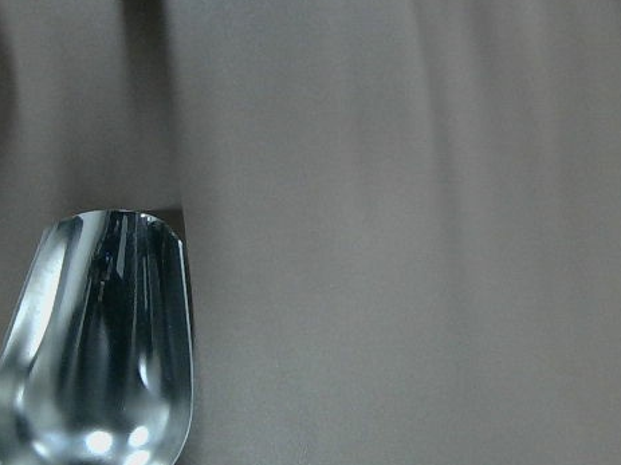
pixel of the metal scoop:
<94, 369>
